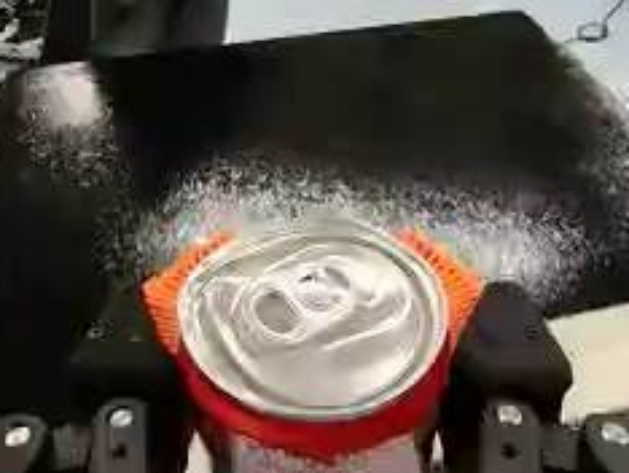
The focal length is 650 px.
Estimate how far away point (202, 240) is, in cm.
37.1
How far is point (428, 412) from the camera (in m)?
0.139
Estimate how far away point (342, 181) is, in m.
0.414
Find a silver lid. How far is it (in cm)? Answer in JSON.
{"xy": [313, 321], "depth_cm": 13.5}
